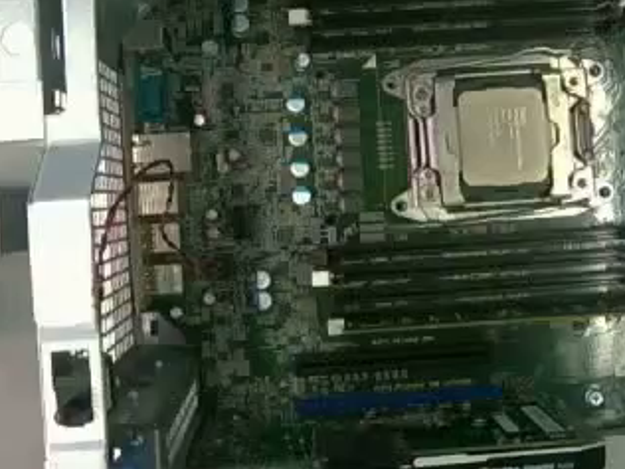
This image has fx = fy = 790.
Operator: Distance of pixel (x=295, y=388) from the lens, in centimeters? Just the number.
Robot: 36.2
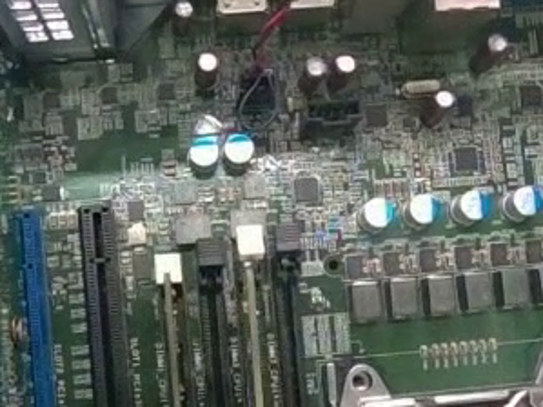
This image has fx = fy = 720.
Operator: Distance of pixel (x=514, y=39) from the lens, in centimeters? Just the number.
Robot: 21.7
